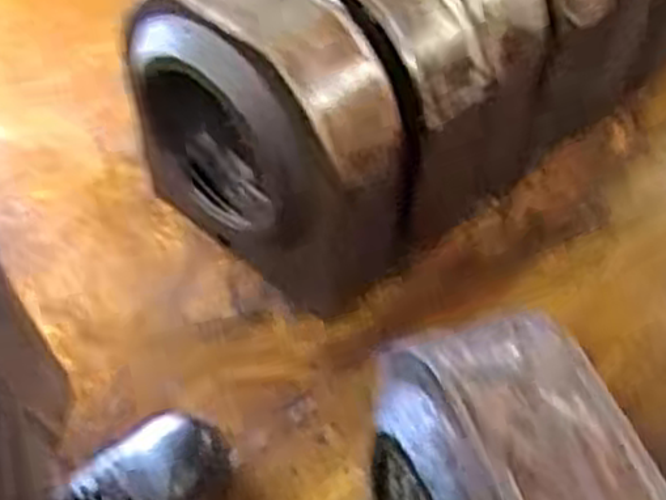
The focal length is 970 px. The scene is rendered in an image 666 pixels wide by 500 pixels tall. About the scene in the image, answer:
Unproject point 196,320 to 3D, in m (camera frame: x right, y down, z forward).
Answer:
(-0.138, 0.071, 0.978)

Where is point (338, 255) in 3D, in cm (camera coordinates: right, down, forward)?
(0.5, 0.6, 91.4)

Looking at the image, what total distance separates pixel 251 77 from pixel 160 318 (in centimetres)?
28.6

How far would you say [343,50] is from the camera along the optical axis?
0.851 metres

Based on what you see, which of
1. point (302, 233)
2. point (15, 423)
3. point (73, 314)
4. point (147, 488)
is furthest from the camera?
point (73, 314)

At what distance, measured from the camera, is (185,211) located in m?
1.065

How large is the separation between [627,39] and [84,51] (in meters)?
0.657

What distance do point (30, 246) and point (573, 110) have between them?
60.2cm

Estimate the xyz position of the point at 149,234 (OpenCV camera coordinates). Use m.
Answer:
(-0.201, -0.016, 1.065)

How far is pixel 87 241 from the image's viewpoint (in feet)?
3.466

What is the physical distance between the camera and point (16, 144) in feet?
3.657

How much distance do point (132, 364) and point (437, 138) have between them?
36.7 cm

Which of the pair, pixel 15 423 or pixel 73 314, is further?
pixel 73 314

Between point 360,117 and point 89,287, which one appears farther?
point 89,287

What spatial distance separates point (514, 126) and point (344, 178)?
0.761 feet

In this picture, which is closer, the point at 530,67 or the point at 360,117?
the point at 360,117

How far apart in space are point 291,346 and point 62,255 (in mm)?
276

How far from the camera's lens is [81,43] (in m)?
1.239

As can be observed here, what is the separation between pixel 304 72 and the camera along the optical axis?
33.64 inches

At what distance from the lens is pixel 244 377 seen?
95.7 cm

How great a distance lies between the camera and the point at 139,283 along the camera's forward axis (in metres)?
1.023

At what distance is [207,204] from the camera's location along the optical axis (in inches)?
41.52

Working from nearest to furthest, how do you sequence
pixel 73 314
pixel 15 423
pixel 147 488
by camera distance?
pixel 15 423 → pixel 147 488 → pixel 73 314
